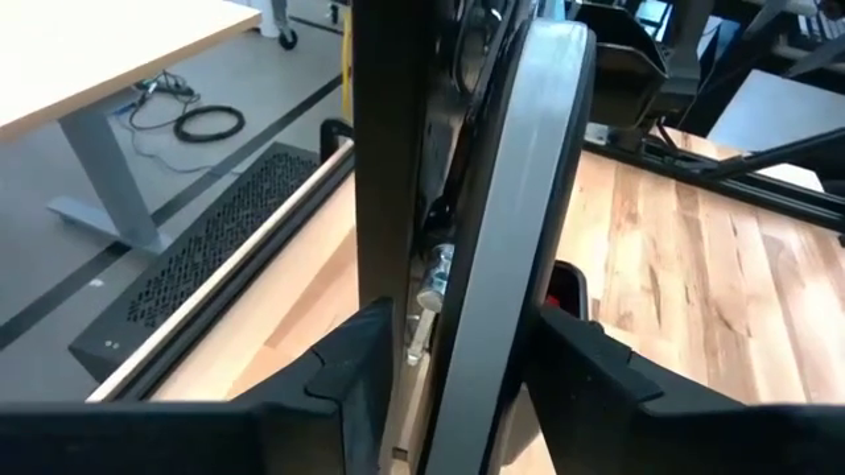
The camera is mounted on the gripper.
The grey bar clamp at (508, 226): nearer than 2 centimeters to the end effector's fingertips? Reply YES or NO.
NO
